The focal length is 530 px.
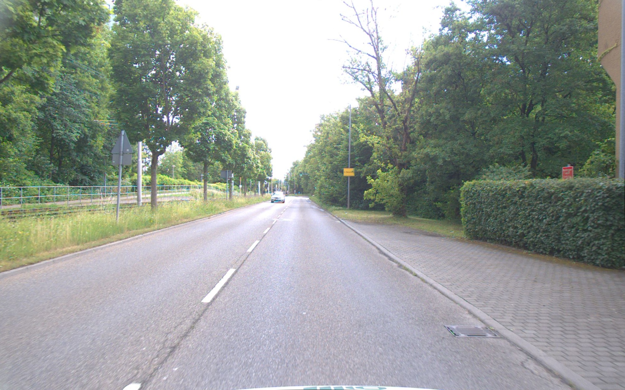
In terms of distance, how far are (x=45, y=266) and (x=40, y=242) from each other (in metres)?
1.67

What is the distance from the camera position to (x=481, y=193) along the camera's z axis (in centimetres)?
1650

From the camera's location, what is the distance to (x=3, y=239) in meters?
10.8

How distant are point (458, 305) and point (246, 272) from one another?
4265mm

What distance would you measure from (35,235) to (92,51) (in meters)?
4.06

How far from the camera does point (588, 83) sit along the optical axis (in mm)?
23149

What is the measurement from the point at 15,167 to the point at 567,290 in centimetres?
3903

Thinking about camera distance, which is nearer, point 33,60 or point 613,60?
point 33,60

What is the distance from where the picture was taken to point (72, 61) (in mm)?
11596

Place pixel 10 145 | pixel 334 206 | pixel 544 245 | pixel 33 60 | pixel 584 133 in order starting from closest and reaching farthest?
pixel 33 60 < pixel 544 245 < pixel 584 133 < pixel 10 145 < pixel 334 206

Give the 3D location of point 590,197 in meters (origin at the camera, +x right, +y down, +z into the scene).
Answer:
(5.93, 0.11, 11.43)

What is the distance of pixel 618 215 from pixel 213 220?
19.5m

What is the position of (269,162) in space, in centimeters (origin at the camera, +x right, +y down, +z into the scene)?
(-698, -409, 7564)

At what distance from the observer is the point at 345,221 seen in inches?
1053

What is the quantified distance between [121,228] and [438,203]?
18.9 metres

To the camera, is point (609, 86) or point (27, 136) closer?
point (609, 86)

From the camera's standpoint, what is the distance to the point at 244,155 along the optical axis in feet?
158

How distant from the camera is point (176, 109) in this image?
982 inches

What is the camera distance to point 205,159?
3511cm

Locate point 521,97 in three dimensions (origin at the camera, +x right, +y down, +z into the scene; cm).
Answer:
(852, -374, 2196)

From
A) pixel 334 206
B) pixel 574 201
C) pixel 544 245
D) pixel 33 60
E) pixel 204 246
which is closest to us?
pixel 33 60

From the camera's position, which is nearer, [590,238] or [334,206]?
[590,238]

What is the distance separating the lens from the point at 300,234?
63.3 feet
